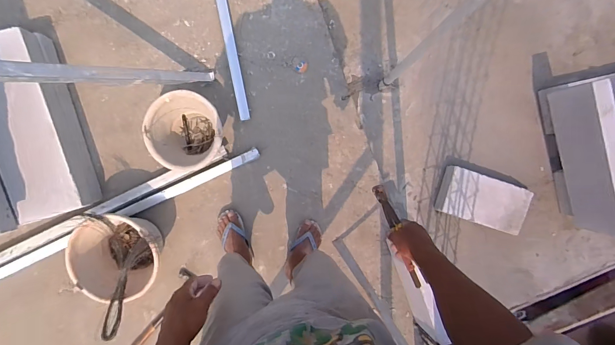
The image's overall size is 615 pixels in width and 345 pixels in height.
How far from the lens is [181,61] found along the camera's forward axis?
123.9 centimetres

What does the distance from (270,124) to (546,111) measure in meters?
1.265

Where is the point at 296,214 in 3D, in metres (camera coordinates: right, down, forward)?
(-0.043, 0.170, 1.304)

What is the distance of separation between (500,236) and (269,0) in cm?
143.4

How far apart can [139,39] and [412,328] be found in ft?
5.174

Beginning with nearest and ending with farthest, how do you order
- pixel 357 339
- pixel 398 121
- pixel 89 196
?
1. pixel 357 339
2. pixel 89 196
3. pixel 398 121

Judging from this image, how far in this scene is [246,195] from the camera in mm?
1279

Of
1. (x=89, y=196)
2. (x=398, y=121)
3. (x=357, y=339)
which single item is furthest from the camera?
(x=398, y=121)

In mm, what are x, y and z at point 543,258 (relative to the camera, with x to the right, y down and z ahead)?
(1114, 408, 1531)

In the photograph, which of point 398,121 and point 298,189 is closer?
point 298,189

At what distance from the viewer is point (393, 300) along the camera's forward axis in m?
1.348

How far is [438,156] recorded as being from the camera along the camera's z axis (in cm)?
146.7

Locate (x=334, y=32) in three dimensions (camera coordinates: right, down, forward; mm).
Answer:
(119, -612, 1418)

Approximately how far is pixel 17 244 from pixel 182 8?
105.1 cm

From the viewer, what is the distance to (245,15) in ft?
4.146

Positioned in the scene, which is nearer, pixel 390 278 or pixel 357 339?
pixel 357 339

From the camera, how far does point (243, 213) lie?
128.4cm

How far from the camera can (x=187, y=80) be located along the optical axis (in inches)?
43.74

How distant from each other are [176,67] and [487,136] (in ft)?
4.484

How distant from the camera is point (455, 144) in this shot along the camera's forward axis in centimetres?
147.7

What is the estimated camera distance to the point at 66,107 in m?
1.158

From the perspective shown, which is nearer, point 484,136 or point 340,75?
point 340,75

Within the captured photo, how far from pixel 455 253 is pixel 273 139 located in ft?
3.162
